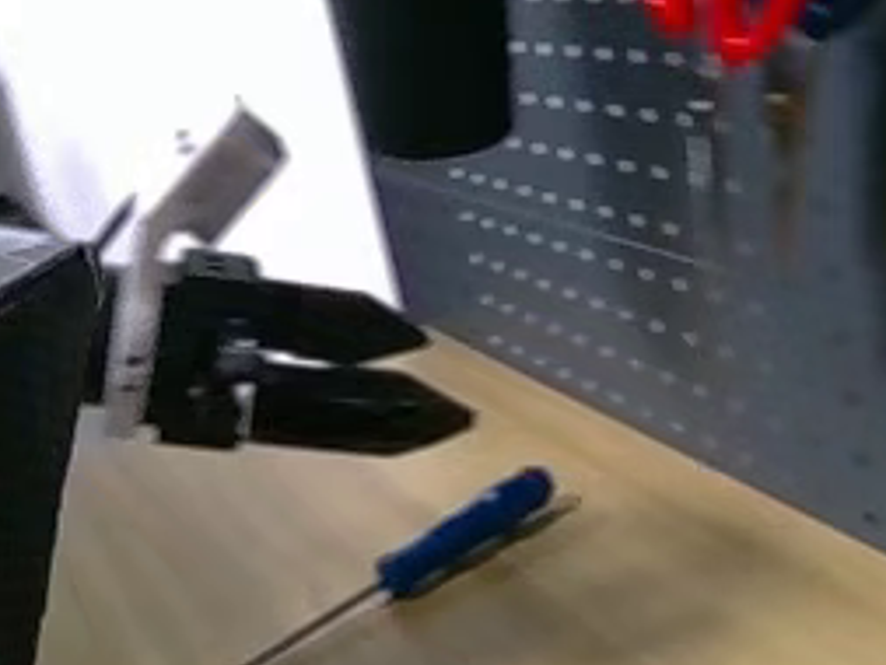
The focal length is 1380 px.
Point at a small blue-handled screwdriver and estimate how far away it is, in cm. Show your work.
Location: (520, 505)
Edge pixels: (241, 662), (556, 485)
Size in the image = sqrt((556 - 241)^2 + (662 - 485)^2) = 361 px
True size ≈ 14.8 cm
Distance = focal length * true size / size in the image = 1380 * 14.8 / 361 = 56.6 cm
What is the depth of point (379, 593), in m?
0.57
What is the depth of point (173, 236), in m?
0.47
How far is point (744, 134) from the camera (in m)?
0.48
